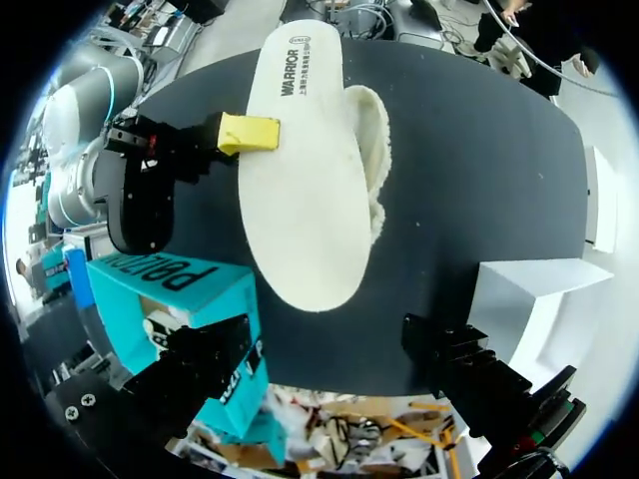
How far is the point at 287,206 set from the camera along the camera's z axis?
0.428 ft

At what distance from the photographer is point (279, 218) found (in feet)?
0.432

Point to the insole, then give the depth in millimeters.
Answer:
(305, 180), 128 millimeters

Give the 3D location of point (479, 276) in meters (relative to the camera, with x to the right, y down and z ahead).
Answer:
(0.252, 0.052, 0.274)

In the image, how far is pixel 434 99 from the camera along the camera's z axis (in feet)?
0.761

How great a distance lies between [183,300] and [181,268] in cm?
11.7

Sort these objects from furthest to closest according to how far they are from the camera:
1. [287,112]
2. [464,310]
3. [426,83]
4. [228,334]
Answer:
[464,310], [426,83], [287,112], [228,334]

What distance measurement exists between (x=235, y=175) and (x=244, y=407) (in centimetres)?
39.1

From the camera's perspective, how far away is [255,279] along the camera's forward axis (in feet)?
1.090

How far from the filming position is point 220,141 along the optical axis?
4.11 inches

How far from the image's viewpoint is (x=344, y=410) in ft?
3.997

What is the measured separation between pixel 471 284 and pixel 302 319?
0.952 feet

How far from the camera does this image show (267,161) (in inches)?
4.99

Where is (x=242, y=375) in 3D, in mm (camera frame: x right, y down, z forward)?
(-132, 209, 271)

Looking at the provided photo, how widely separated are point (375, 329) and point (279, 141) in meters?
0.308

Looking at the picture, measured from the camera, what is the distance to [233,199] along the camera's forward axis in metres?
0.309

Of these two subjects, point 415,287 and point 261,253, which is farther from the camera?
point 415,287
